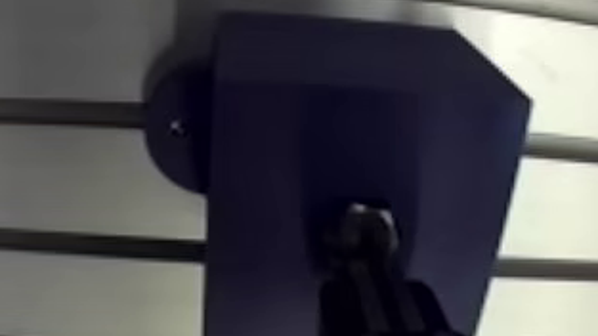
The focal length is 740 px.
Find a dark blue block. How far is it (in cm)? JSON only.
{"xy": [369, 117], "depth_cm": 16.3}
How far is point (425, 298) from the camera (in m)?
0.161
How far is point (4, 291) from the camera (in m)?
0.269
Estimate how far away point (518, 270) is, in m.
0.269
